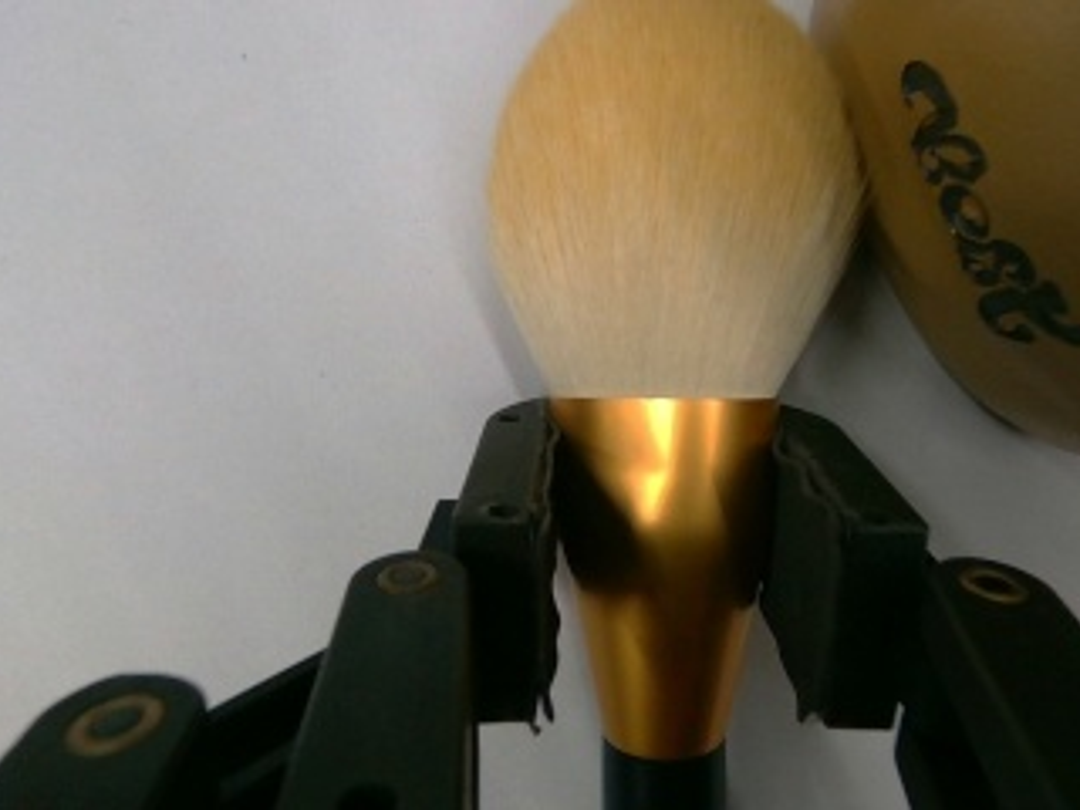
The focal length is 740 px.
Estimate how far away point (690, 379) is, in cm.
7.3
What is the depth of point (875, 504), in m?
0.069
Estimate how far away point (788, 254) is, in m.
0.072
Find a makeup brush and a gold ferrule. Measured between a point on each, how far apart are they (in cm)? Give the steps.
Makeup brush: at (676, 183), depth ≈ 6.9 cm
Gold ferrule: at (659, 460), depth ≈ 7.3 cm
Offset in the image plane ≈ 2.6 cm
Depth offset = 7.3 − 6.9 = 0.4 cm
Straight-line distance = √(offset in the image plane² + depth offset²) = √(2.6² + 0.4²) = 2.6 cm
